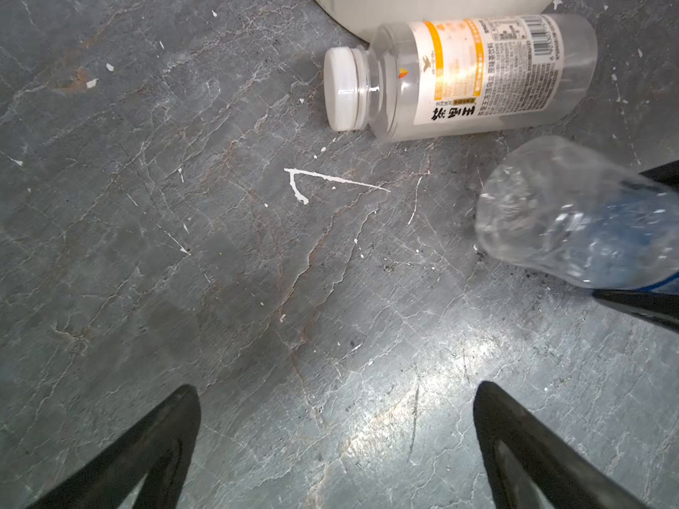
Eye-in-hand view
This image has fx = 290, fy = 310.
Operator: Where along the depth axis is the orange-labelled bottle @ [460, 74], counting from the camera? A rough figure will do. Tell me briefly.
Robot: Depth: 140 mm.
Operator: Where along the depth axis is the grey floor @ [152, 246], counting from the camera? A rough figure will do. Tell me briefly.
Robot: Depth: 166 mm.
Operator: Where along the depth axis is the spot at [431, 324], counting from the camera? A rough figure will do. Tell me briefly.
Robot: Depth: 183 mm.
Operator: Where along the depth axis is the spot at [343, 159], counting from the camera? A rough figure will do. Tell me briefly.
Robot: Depth: 186 mm.
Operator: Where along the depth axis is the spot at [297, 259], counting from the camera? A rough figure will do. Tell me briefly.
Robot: Depth: 176 mm.
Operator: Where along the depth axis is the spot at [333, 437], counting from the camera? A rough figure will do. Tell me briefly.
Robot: Depth: 170 mm.
